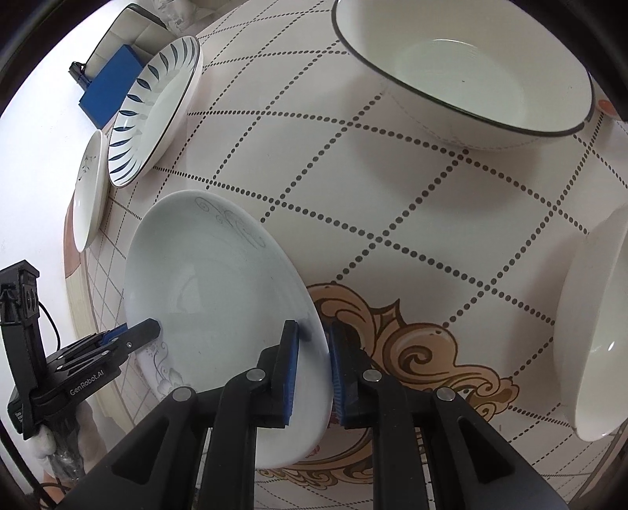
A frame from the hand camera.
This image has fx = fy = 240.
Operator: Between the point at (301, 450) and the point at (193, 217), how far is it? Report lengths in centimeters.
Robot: 14.9
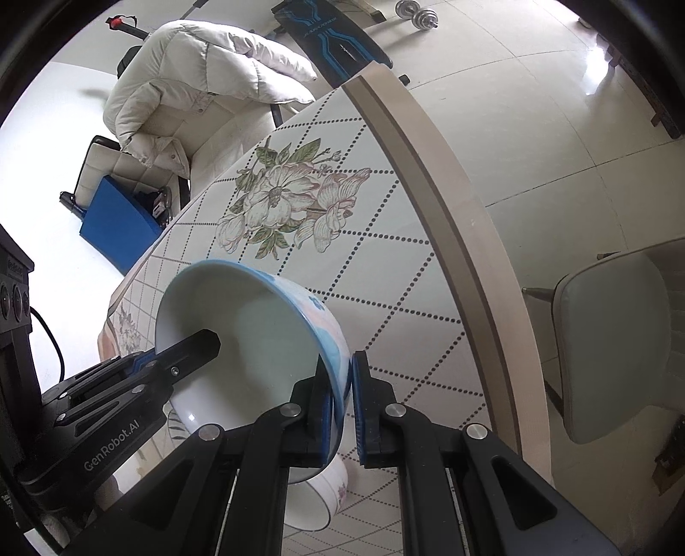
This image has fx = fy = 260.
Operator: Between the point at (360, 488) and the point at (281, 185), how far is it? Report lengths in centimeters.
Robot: 33.6
